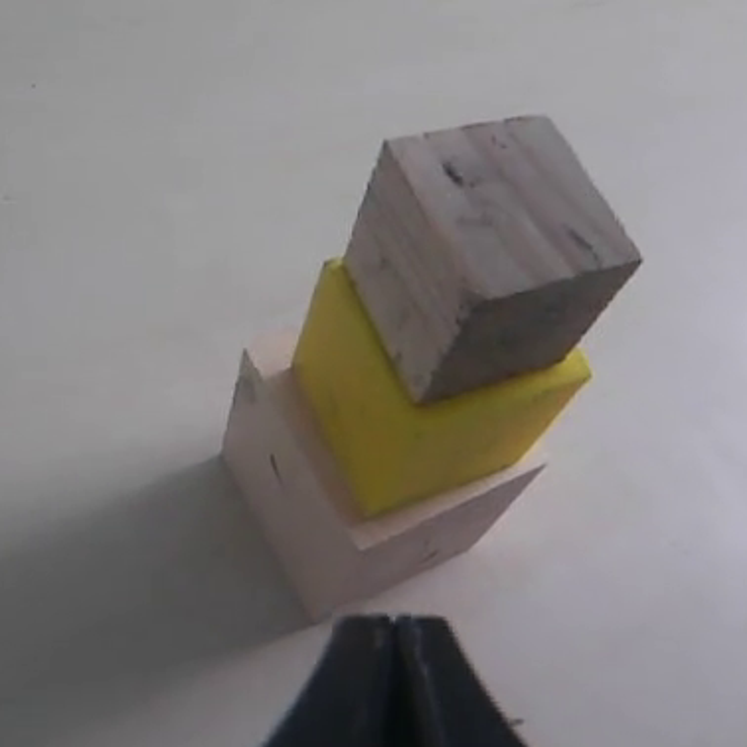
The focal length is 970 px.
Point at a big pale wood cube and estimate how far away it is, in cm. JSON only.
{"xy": [340, 558], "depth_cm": 31.7}
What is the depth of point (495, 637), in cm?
38.2
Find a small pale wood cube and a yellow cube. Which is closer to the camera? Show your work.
Small pale wood cube: at (489, 251), depth ≈ 22.6 cm
Yellow cube: at (402, 453), depth ≈ 26.7 cm
Compare the depths: 22.6 < 26.7
Closer to the camera: small pale wood cube
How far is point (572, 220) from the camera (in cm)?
23.8
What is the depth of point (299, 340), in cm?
30.8
